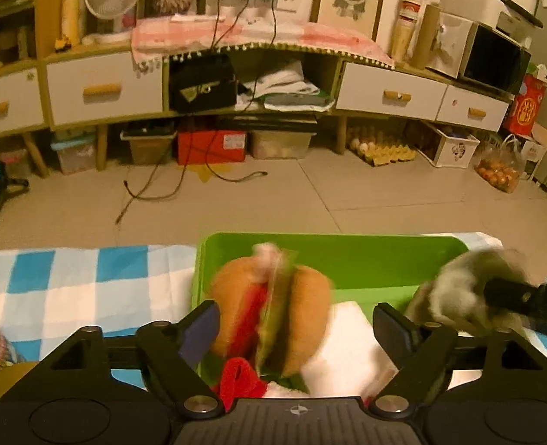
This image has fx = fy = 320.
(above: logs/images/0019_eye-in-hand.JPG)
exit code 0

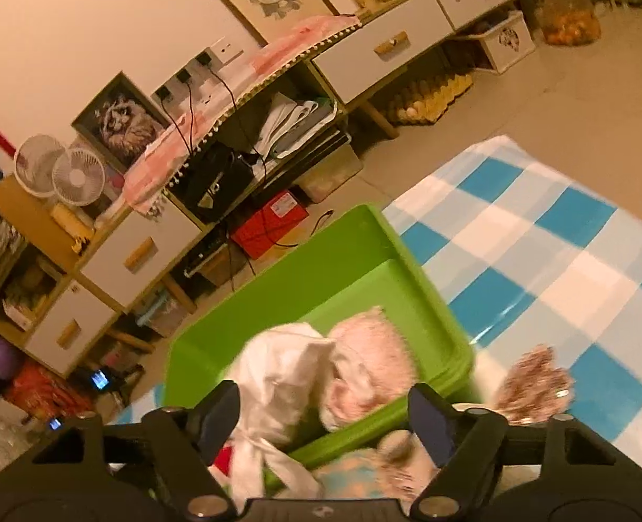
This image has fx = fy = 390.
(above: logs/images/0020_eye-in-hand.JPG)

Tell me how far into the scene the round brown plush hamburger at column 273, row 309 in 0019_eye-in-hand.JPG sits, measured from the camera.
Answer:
roughly 161 millimeters
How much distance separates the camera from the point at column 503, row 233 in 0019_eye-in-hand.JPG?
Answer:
roughly 975 millimeters
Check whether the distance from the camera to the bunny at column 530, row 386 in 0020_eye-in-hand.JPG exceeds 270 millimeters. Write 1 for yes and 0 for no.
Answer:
0
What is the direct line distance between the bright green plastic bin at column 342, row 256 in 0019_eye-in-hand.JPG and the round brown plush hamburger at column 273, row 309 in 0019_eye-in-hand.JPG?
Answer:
roughly 133 millimeters
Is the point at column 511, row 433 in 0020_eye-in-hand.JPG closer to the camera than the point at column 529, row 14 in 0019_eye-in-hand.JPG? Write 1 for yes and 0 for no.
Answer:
1
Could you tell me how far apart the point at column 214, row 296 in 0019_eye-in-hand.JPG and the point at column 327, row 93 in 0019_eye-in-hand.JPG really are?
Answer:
roughly 975 millimeters
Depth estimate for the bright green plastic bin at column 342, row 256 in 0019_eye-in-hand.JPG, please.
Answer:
roughly 279 millimeters
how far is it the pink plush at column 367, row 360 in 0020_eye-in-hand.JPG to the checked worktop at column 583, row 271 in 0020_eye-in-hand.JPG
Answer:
roughly 171 millimeters
